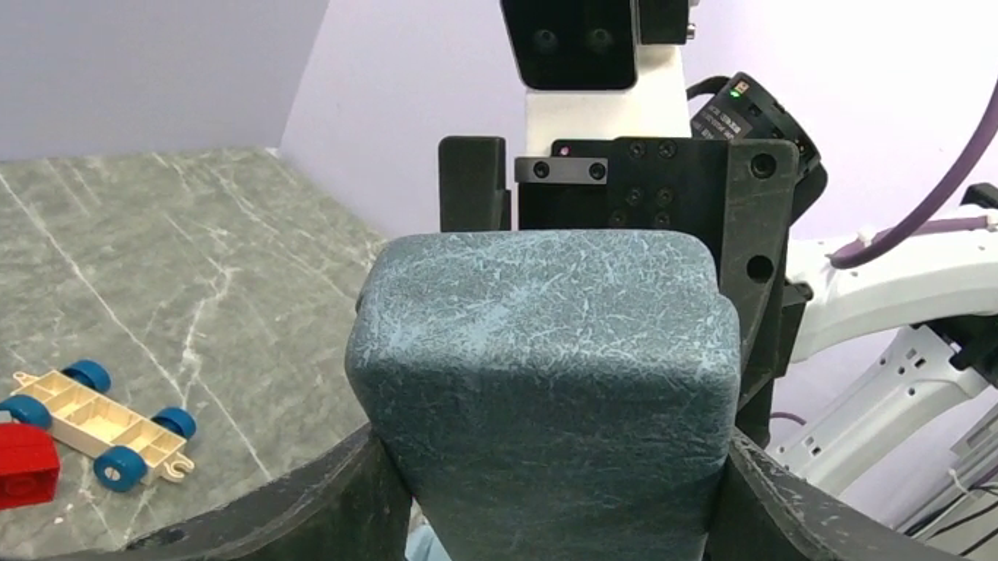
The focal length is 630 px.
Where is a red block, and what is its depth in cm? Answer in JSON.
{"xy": [15, 452], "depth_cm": 35.7}
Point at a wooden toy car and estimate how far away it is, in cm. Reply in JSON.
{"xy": [132, 444], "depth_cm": 41.8}
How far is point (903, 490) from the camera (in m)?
0.798
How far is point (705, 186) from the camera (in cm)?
20.9
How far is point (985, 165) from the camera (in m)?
0.647
